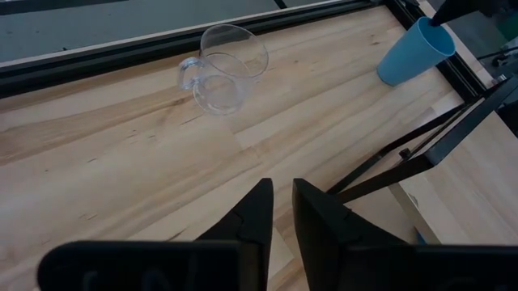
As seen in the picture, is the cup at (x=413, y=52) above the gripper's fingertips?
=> yes
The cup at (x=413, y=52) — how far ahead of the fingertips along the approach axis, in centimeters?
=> about 35.2cm
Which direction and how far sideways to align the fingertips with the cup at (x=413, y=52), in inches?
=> 9.2in to the right
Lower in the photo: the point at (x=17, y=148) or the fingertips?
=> the fingertips
